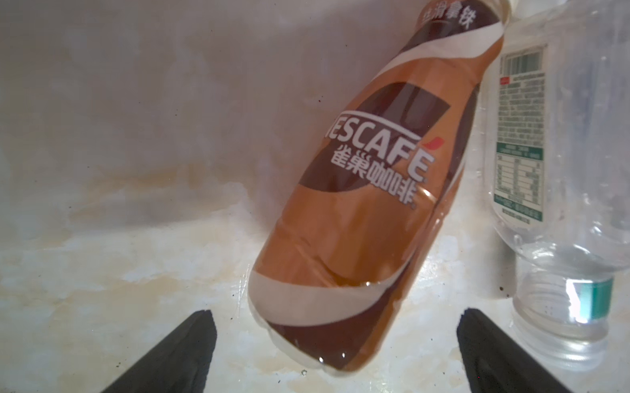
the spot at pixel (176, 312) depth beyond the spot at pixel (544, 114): 37 mm
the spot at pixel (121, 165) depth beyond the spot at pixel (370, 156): 39 mm
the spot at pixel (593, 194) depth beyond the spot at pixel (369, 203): 21 mm
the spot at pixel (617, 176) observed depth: 101 mm
